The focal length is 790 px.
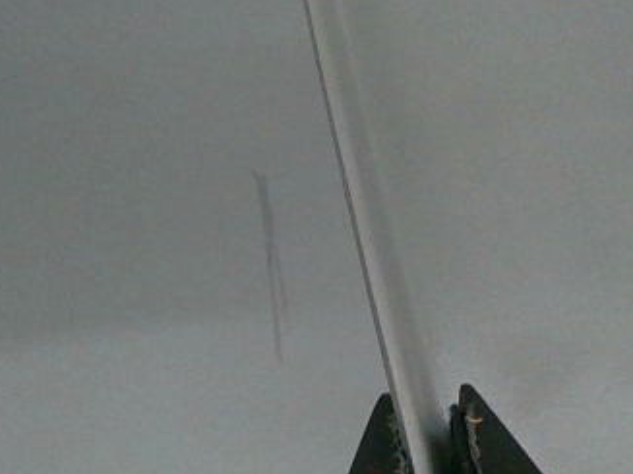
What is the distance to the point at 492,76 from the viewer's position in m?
0.14

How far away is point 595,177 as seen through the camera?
12.6 centimetres

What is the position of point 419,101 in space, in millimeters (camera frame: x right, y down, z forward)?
(17, -23, 131)

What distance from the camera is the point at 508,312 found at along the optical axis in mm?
111

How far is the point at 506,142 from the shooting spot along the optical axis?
0.13 m

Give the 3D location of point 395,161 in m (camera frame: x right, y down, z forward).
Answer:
(0.013, -0.012, 0.124)

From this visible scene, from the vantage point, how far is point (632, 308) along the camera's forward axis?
0.370 feet

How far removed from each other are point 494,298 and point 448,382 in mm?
15

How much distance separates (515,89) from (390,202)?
0.04 m

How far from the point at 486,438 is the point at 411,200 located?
0.151ft

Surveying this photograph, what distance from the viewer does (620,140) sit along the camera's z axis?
0.13m

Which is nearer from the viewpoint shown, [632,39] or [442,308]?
[442,308]

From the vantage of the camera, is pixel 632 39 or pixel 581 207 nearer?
pixel 581 207

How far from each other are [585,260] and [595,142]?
0.96 inches

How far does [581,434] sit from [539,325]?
0.64 inches

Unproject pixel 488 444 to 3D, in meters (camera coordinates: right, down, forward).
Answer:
(0.018, 0.022, 0.082)

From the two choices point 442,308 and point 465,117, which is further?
point 465,117

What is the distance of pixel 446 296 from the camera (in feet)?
0.36

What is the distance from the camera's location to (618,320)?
0.11 meters

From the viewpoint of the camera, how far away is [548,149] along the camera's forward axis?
12.8 centimetres
